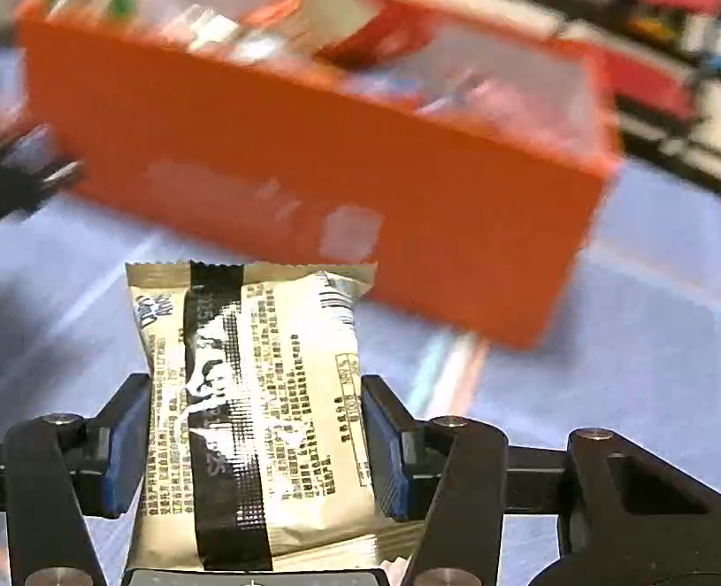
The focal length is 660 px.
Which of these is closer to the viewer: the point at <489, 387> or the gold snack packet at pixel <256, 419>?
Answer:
The gold snack packet at pixel <256, 419>
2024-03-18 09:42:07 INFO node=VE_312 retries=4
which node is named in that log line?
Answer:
the node in the log line is VE_312.
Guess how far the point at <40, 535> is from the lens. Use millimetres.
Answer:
Around 62 millimetres
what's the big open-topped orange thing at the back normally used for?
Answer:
holding or storing items
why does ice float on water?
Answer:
ice floats because it's less dense than liquid water.
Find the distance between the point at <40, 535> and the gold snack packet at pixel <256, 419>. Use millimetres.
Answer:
Around 64 millimetres
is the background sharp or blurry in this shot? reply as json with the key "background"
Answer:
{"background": "blurry"}
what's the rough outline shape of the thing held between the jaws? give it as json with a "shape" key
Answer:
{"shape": "rectangular"}
